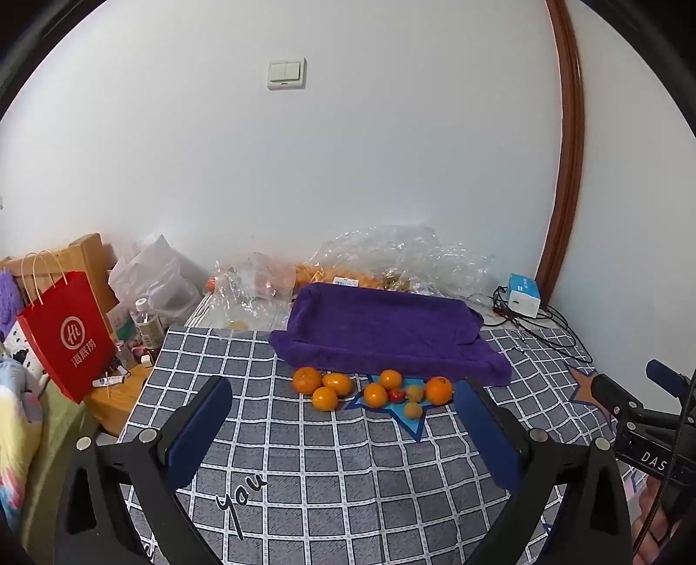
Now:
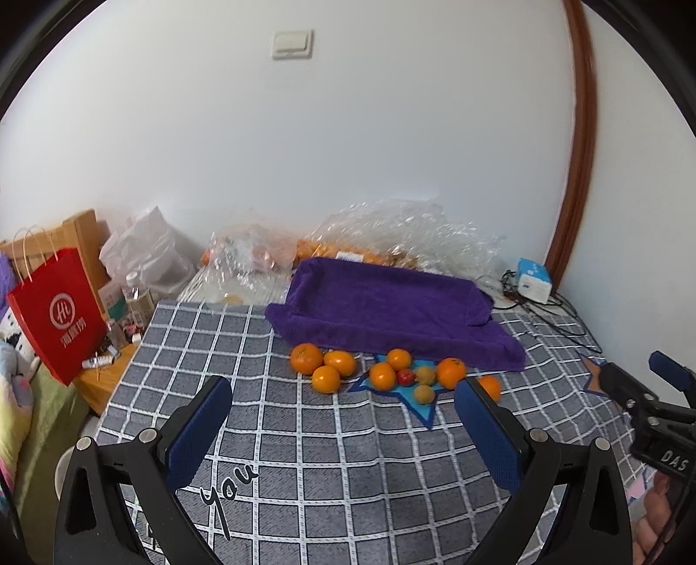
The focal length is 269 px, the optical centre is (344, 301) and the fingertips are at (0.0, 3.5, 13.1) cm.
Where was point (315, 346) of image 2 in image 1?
[315, 369]
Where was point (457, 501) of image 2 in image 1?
[443, 504]
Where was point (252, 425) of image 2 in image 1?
[260, 440]
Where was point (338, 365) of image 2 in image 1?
[336, 385]
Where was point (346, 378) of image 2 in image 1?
[343, 397]
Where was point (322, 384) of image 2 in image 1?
[321, 403]
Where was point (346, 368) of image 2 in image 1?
[342, 388]
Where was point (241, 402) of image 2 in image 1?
[249, 420]
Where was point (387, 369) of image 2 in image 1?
[379, 389]
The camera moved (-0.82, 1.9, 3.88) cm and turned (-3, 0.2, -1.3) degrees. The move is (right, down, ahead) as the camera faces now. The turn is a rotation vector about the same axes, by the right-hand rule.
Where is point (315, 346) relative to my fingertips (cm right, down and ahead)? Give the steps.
In image 1: (315, 369)
Lens distortion: small
Without the rotation = (315, 369) rotated by (3, -0.2, 1.3) degrees = (313, 354)
Shift in y = 354 - 346 = 8 px, too small to triangulate
Depth by eye ≈ 33.7 cm
Right of the camera = (x - centre x) × depth / focal length = (315 - 344) × 33.7 / 269 = -3.6 cm
Down from the camera = (y - centre y) × depth / focal length = (346 - 301) × 33.7 / 269 = 5.6 cm
From the fingertips = (right, down, depth) - fingertips = (-3.6, 5.6, 33.7) - (0.0, 3.5, 13.1) = (-3.6, 2.1, 20.6) cm
Would closing now pinch that exact spot? no
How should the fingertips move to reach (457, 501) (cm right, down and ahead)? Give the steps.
In image 1: (443, 504)
Lens distortion: too large to triangulate
Depth by eye ≈ 19.4 cm
Right of the camera ≈ 11.3 cm
Down from the camera ≈ 19.9 cm
From the fingertips = (right, down, depth) - fingertips = (11.3, 19.9, 19.4) - (0.0, 3.5, 13.1) = (11.3, 16.4, 6.3) cm
Would closing now pinch that exact spot? no
